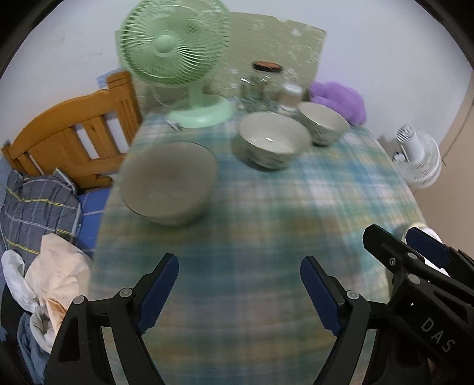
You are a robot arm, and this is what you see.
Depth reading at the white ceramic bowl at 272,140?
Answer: 32.6 cm.
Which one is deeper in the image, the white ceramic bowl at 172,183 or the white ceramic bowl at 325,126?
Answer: The white ceramic bowl at 325,126.
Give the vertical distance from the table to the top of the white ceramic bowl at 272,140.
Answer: 6.8 cm.
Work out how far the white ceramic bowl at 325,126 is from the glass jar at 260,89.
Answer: 18.0 cm.
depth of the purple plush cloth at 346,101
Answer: 41.8 cm.
